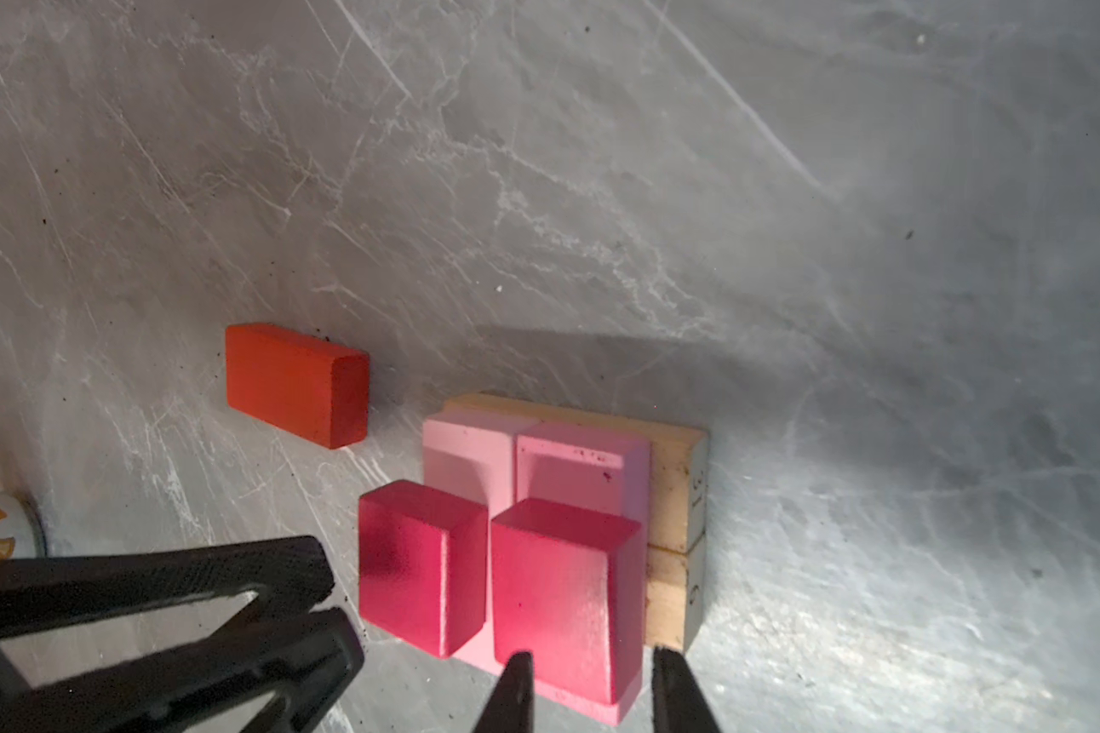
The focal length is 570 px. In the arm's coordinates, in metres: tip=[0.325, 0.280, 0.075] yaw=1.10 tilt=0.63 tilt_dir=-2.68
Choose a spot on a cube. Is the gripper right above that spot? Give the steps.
Cube: pixel (422, 530)
Spot straight below the gripper: (687, 566)
Offset right in the image ≈ -0.052 m
Offset up in the image ≈ 0.009 m
Image right, in the arm's axes = (cos(yaw), sin(yaw)) = (cos(1.10), sin(1.10)) = (0.454, 0.891)
Image up, in the arm's axes = (-sin(yaw), cos(yaw)) = (-0.891, 0.454)
Move = offset right × image right + offset up × image up = -0.052 × (0.454, 0.891) + 0.009 × (-0.891, 0.454) = (-0.032, -0.042) m
Goal = tip + move = (0.325, 0.280) + (-0.032, -0.042) = (0.293, 0.238) m
Distance to move = √((-0.032)² + (-0.042)²) = 0.053 m
Lined up (within 0.02 m)? 0.053 ≥ 0.02, so no
